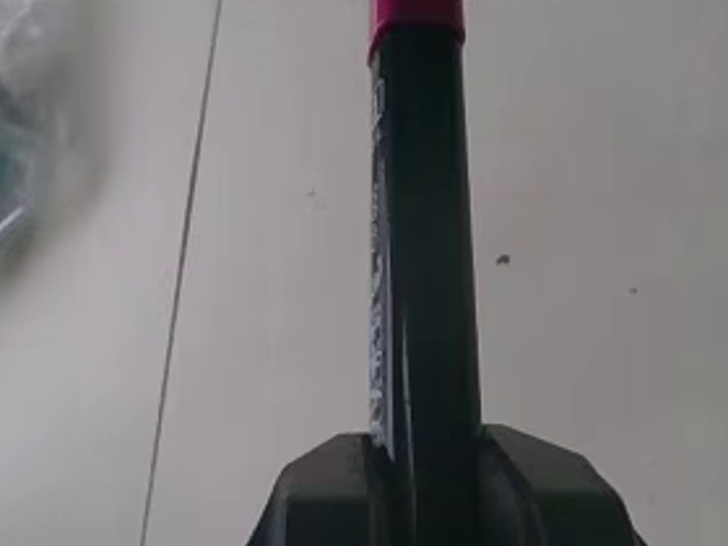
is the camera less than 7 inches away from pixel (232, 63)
no
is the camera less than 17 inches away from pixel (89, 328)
yes
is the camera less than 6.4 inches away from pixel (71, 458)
no
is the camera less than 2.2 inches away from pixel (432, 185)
no
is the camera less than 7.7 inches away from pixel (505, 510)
yes
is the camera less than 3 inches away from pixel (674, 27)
no
